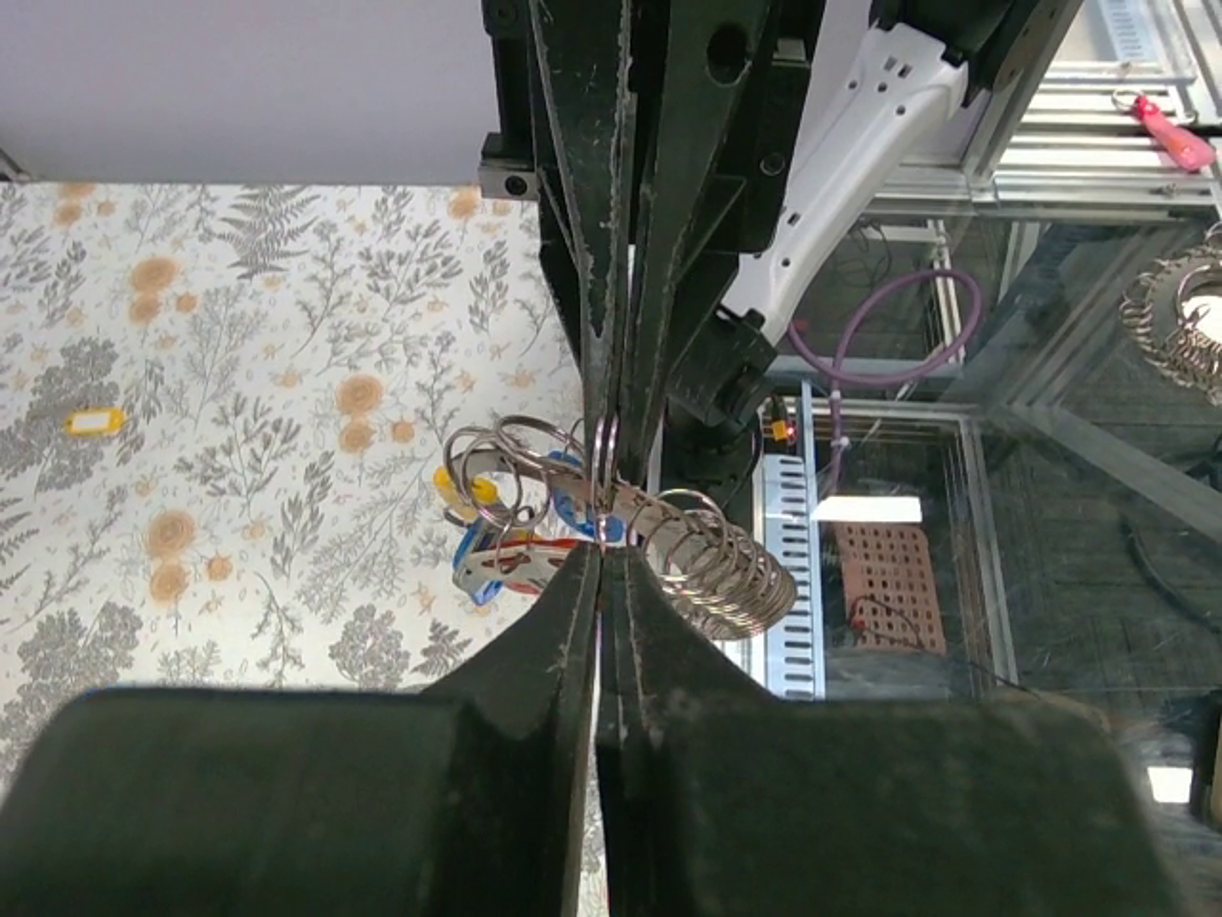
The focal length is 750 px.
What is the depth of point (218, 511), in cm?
58.7
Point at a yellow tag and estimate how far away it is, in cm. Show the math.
Location: (100, 421)
Endpoints: (65, 421), (123, 421)
Size in the image = 123 - 65 = 58 px
True size: about 5.2 cm
Depth = focal length * true size / size in the image = 750 * 5.2 / 58 = 67.2 cm
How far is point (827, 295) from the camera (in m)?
0.67
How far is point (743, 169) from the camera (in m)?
0.17
